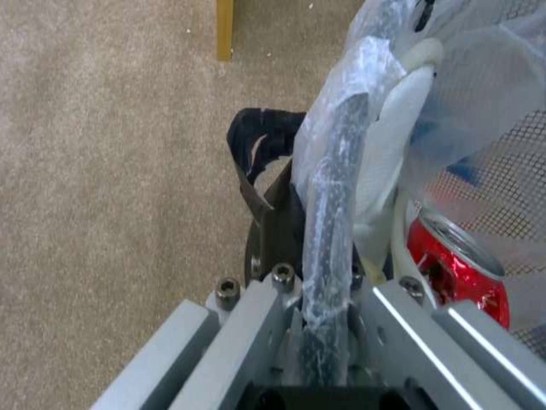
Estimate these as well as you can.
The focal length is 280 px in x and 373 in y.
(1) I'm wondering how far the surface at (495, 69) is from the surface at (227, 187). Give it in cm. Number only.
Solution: 34.8
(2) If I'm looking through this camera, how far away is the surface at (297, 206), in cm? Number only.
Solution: 13.0
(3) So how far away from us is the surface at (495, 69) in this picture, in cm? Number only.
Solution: 16.0
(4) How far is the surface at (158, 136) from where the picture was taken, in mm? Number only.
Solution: 450
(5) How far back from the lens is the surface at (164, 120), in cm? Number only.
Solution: 46.0
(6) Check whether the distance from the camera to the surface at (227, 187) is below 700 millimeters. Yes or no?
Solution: Yes
